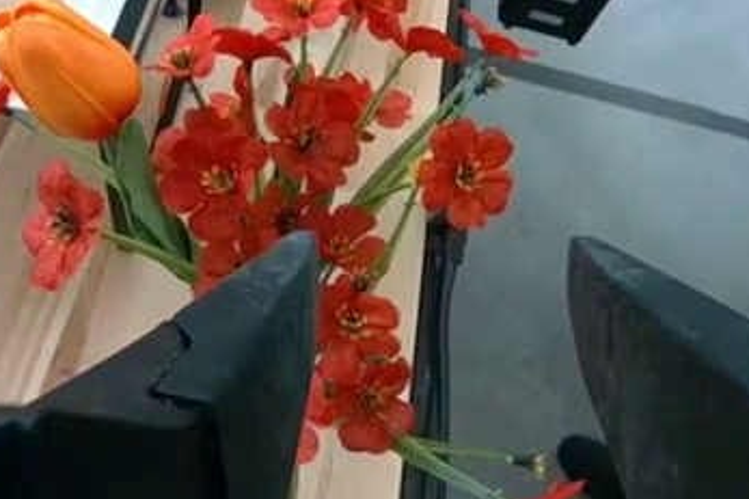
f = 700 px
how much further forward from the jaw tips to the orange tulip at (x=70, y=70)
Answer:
around 9.2 cm
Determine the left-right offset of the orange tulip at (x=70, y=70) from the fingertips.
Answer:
9.9 cm left
